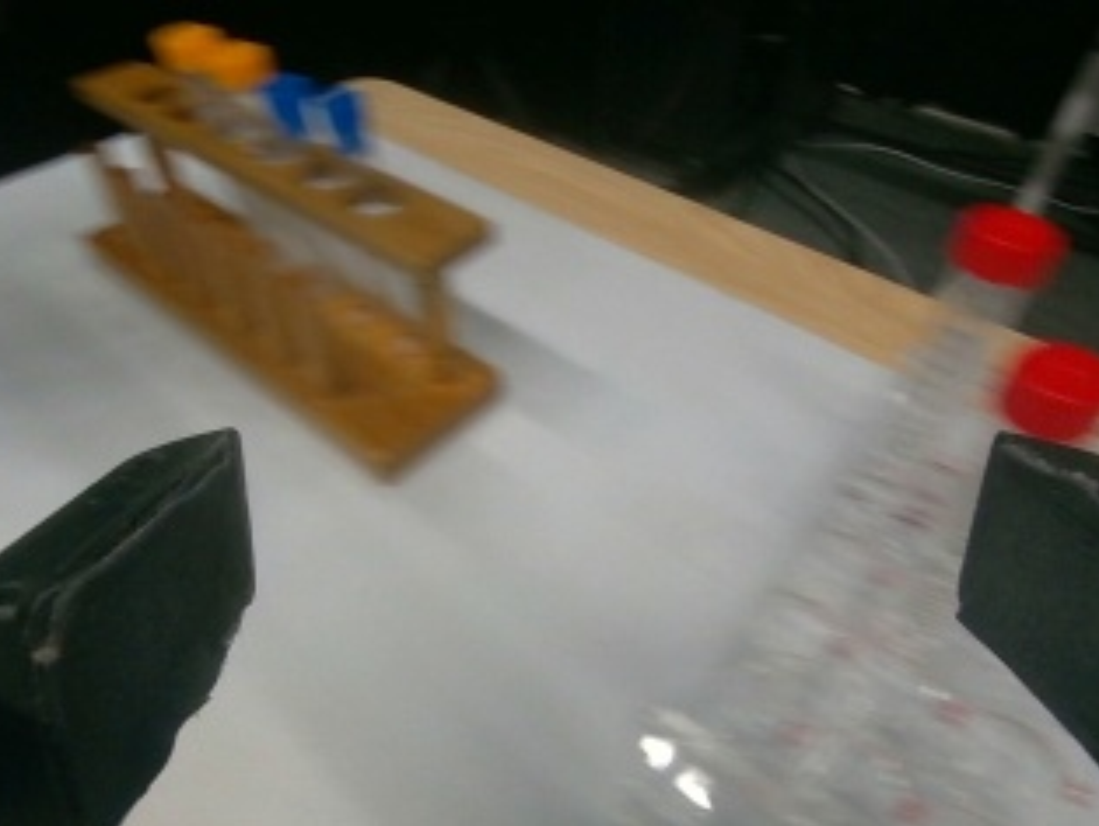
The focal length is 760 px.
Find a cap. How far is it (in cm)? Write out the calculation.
Pixel: (1009, 246)
Opposite edges: (995, 282), (1019, 213)
Size in pixels = √((1019 − 995)² + (282 − 213)²) = 73 px
Physical size ≈ 1.9 cm
Distance from the camera = focal length × physical size ÷ size in pixels = 760 × 1.9 ÷ 73 = 19.8 cm
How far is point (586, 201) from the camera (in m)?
0.485
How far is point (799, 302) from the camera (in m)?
0.409
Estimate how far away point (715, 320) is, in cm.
36.6
